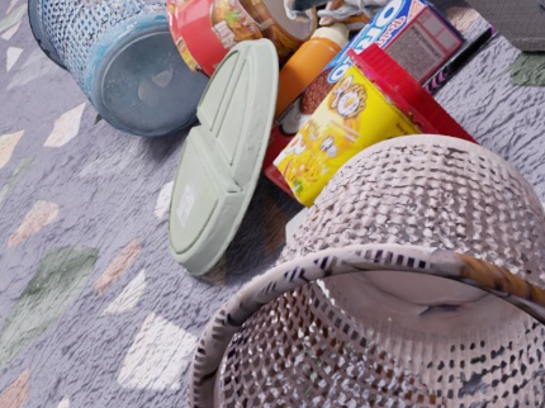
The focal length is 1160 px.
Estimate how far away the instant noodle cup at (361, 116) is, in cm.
89.1
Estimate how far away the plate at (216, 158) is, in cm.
108.0
